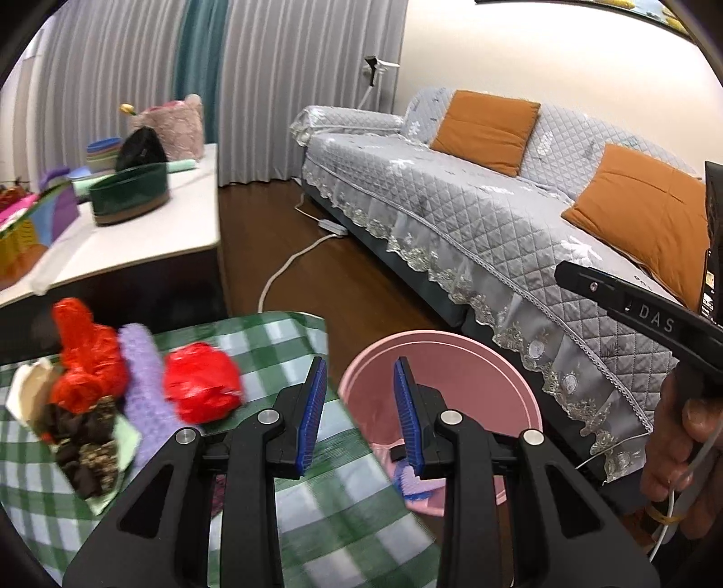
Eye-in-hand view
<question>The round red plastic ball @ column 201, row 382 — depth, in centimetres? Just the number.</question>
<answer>19.0</answer>
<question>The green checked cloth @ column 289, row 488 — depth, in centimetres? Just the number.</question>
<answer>16.7</answer>
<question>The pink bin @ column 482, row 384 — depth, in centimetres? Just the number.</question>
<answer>37.1</answer>
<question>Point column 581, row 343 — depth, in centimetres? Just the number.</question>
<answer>39.1</answer>
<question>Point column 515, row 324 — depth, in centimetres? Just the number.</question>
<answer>53.5</answer>
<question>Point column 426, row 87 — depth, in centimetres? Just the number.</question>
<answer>155.4</answer>
